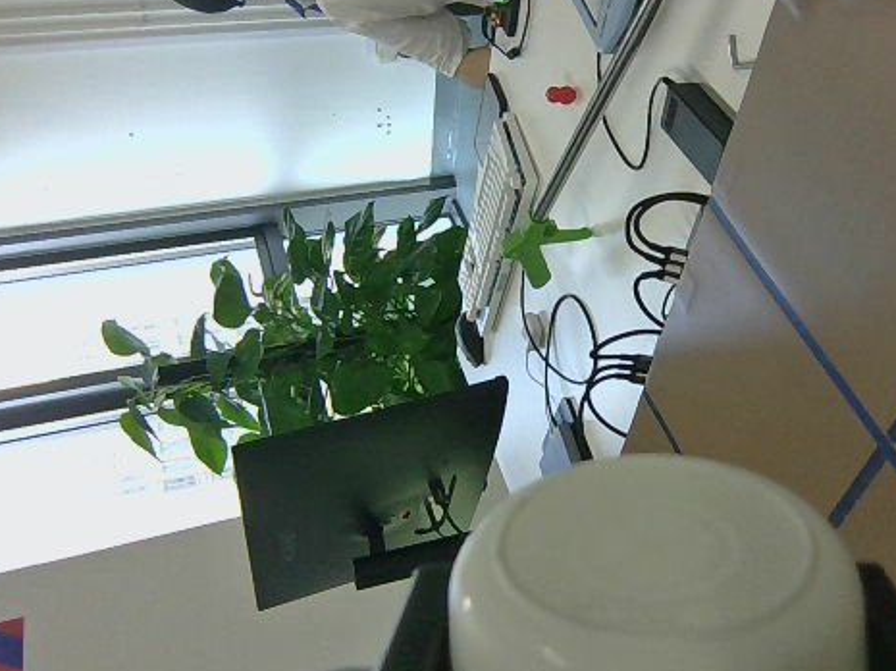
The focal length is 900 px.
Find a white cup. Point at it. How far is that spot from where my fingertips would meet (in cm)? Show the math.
Where the fingertips would meet: at (645, 606), depth ~ 16.0 cm
White cup: at (642, 600), depth ~ 11.5 cm
Ahead = object depth - fingertip depth = 11.5 - 16.0 = -4.5 cm
Right of the fingertips ~ -0.4 cm
Down from the fingertips ~ -1.7 cm
Total distance = sqrt(ahead**2 + right**2 + down**2) = sqrt((-4.5)**2 + (-0.4)**2 + (-1.7)**2) = 4.8 cm
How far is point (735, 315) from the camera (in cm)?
69.6
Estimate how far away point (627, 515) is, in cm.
13.2
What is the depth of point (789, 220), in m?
0.613
